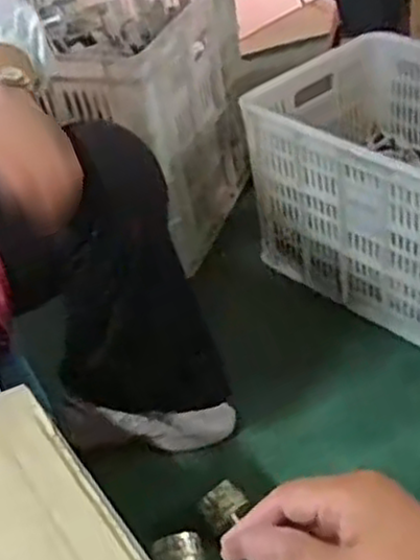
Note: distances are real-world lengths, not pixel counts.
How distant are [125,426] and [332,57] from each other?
73.9 cm

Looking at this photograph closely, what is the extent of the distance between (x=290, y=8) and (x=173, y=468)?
1757 millimetres

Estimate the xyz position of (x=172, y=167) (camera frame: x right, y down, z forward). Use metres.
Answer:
(-0.056, -0.179, 1.293)

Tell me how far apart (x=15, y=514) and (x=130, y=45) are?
990mm

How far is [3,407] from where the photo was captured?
783mm

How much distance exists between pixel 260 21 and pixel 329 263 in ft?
4.799

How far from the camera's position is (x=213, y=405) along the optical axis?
1069 mm

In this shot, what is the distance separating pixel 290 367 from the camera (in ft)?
3.623

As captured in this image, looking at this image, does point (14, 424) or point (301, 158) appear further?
point (301, 158)

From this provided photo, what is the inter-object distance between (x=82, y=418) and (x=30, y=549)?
398 mm

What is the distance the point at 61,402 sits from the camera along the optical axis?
3.348 ft

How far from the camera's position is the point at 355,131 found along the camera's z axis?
147.4cm

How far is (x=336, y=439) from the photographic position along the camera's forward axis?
1.081m

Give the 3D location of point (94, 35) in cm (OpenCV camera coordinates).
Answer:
(-20.0, -43.2, 146.8)

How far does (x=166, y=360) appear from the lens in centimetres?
105.0

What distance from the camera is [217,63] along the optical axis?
1401mm

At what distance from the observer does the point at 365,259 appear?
1.184 m

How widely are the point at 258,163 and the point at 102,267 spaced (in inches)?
14.71

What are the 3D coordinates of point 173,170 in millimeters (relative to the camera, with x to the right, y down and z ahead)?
(-55, -175, 1302)
